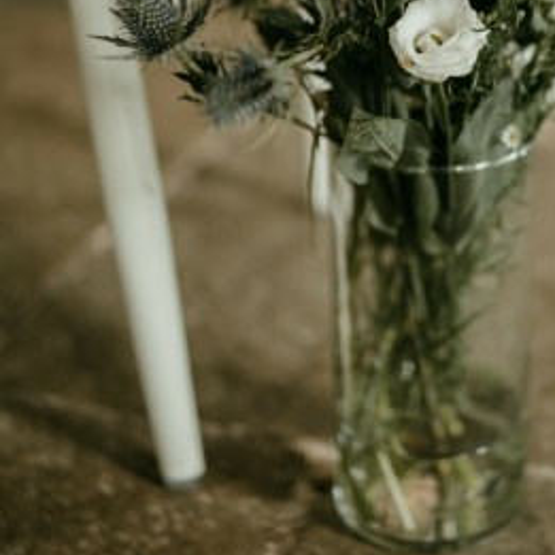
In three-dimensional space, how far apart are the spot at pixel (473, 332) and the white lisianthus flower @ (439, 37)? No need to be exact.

About 0.3 metres apart.

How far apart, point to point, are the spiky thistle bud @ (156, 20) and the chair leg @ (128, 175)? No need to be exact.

approx 0.2 metres

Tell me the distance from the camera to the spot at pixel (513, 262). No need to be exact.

It's about 1.3 metres away.

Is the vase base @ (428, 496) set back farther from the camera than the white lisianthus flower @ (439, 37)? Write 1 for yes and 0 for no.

1

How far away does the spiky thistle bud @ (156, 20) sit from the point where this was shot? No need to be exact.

The depth is 1.2 metres.

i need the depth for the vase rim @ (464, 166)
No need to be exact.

I'd estimate 1.2 metres.

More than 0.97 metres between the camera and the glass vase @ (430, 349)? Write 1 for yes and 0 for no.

1

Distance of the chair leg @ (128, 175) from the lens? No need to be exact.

Looks like 1.3 metres.

